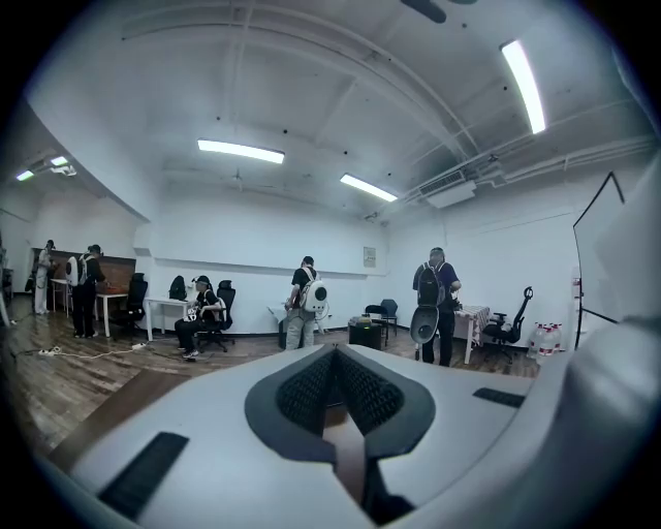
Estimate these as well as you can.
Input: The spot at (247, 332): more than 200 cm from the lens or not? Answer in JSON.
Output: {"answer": true}
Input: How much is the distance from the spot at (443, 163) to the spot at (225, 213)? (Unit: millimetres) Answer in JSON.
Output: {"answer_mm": 4798}
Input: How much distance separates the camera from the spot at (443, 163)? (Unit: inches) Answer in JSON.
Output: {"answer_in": 98}
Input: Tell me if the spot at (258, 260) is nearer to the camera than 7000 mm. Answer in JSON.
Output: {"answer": true}
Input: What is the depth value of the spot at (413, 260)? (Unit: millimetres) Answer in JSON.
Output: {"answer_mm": 4010}
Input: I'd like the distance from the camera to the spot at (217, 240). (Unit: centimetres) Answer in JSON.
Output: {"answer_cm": 288}
